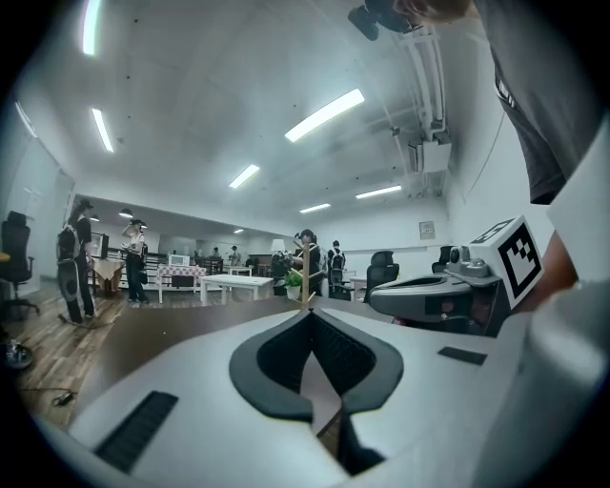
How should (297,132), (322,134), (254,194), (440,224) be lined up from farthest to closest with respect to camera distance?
1. (254,194)
2. (440,224)
3. (322,134)
4. (297,132)

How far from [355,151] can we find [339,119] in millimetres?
897

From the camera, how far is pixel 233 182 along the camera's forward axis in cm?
300.1

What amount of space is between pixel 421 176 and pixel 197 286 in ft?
22.385

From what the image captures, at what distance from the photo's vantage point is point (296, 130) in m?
1.730

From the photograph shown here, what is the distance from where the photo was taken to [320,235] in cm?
595.6

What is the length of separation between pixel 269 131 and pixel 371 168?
2620mm

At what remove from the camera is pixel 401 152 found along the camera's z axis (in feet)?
6.845

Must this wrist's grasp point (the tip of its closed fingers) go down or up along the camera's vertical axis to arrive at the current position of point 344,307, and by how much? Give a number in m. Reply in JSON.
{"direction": "down", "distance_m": 0.365}

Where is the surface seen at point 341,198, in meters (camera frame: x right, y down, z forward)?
(1.253, -1.513, 5.008)

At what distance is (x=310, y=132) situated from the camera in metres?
2.544

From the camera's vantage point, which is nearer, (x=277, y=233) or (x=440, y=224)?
(x=440, y=224)

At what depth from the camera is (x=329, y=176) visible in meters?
3.884

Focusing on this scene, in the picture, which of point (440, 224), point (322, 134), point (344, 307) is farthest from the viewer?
point (440, 224)

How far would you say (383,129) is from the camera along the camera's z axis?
2.149 m

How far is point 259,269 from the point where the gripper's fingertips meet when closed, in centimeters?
577.0

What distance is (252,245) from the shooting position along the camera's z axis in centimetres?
583.7

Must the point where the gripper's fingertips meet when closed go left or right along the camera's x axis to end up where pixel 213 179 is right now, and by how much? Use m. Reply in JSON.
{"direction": "left", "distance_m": 2.898}

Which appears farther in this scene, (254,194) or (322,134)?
(254,194)

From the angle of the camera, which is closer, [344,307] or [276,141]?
[344,307]

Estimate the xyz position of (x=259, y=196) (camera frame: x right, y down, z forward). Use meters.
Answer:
(-1.724, -1.601, 5.000)

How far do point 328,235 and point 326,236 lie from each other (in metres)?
0.092

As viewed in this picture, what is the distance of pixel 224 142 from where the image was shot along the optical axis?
2.690 meters

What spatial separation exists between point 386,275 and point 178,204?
4860 mm

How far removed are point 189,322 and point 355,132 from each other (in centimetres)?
345.6

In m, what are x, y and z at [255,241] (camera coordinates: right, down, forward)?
(-2.125, 0.044, 5.803)

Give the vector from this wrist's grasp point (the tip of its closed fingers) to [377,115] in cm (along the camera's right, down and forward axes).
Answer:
(124.2, -225.7, 179.8)
